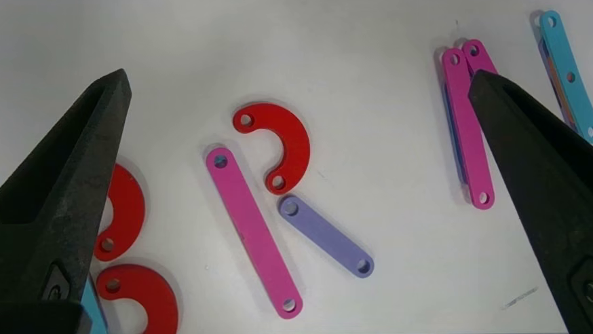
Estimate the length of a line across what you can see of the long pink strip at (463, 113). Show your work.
True span ≈ 12.9 cm
Endpoints: (451, 49), (483, 209)
Span in pixels = sqrt((483 - 451)^2 + (209 - 49)^2) = 163 px
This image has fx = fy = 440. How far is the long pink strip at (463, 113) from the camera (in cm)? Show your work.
Depth = focal length * true span / span in pixels = 440 * 12.9 / 163 = 34.8 cm
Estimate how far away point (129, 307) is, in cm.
29.5
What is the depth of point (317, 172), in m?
0.33
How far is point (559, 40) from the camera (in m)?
0.37
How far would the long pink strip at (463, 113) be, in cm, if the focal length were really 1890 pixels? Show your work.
Depth = focal length * true span / span in pixels = 1890 * 12.9 / 163 = 149.6 cm
